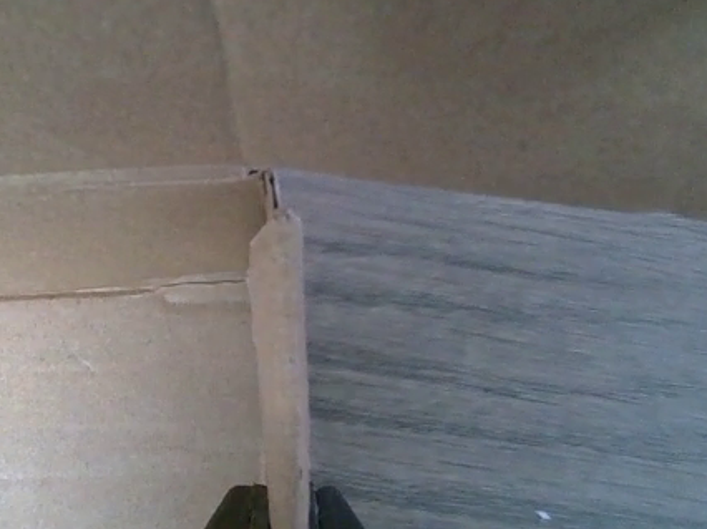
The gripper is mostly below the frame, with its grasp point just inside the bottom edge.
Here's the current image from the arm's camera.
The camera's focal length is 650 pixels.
How far should you strafe to line up with the cardboard near (x=7, y=400)?
Answer:
Left by 5.4 cm
How far should the end effector advance along its axis to be level with the cardboard near (x=7, y=400)?
Answer:
Approximately 3.4 cm
